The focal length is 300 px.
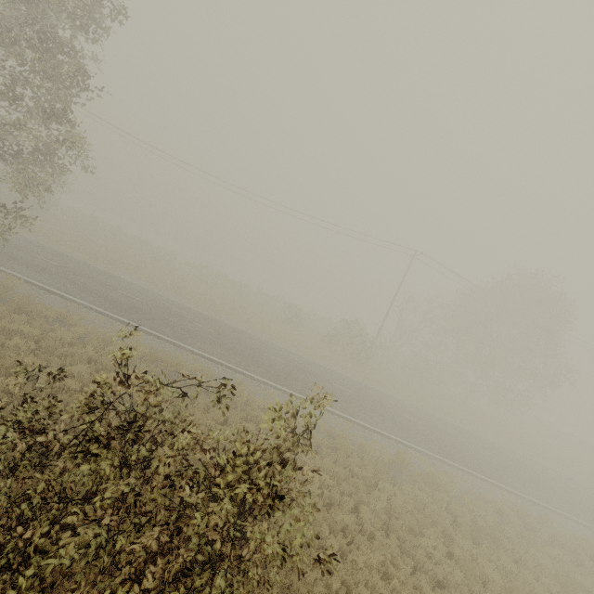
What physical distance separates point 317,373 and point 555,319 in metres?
20.4

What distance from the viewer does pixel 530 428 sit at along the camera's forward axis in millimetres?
34156

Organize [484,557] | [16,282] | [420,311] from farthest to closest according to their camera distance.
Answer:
1. [420,311]
2. [16,282]
3. [484,557]

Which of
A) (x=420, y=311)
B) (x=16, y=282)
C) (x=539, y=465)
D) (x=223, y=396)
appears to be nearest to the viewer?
(x=223, y=396)

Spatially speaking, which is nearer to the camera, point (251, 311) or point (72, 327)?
point (72, 327)

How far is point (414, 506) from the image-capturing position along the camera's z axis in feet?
37.2

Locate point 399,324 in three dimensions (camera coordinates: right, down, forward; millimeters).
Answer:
(10030, 2678, 29047)

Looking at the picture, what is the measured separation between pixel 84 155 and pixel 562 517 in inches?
1186

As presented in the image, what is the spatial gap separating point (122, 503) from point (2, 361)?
797cm

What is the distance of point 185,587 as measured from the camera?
3389 millimetres

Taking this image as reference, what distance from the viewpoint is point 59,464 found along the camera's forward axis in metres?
4.33

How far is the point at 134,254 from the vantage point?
1251 inches

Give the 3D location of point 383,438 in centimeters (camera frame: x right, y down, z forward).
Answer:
(457, 745, 1564)

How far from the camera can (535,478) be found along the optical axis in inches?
742

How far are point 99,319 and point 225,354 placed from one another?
6.45 meters

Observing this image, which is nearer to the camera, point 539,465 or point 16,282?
point 16,282

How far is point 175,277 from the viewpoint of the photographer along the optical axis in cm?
3000

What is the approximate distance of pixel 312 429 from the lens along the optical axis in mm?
3734

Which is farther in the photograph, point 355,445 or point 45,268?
point 45,268

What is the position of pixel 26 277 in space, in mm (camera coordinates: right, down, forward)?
(-14006, -985, 15375)
